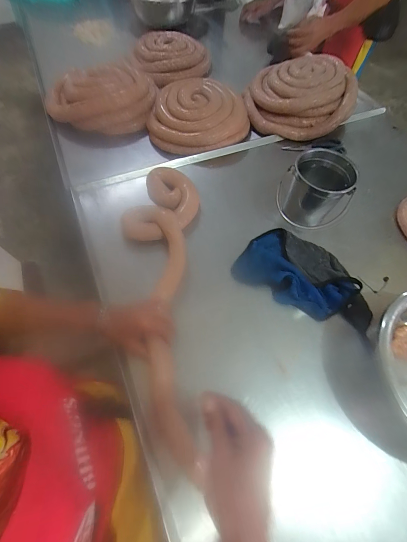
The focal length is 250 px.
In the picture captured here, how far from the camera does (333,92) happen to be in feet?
2.409

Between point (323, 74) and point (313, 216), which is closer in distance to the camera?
point (313, 216)

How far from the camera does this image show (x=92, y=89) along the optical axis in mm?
761

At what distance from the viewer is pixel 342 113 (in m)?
0.750

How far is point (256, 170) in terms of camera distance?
30.36 inches

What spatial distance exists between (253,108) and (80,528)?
0.997 meters

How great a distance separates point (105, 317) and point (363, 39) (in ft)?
4.711

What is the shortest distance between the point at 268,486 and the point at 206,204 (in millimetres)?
666

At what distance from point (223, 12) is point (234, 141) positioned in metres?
0.982

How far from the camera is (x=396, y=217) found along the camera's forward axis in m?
0.640

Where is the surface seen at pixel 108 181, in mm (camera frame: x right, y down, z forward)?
(-256, -240, 684)

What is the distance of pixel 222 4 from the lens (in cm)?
116.7

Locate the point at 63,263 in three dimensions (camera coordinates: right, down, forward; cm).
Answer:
(-82.5, -4.5, 149.5)

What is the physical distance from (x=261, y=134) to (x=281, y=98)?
4.24 inches

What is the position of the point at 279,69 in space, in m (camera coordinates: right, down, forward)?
(0.241, -0.635, 0.800)

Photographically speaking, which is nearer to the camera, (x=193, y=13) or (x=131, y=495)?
(x=131, y=495)

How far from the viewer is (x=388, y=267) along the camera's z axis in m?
0.648

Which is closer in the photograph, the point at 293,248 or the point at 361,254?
the point at 293,248

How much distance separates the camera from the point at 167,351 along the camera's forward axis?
0.449 metres

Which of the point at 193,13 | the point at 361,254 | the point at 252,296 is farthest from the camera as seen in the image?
the point at 193,13

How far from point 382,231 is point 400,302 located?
286 millimetres

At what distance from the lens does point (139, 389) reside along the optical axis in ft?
1.406

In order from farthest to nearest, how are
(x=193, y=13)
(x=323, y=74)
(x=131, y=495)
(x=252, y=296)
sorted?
(x=193, y=13) → (x=323, y=74) → (x=252, y=296) → (x=131, y=495)
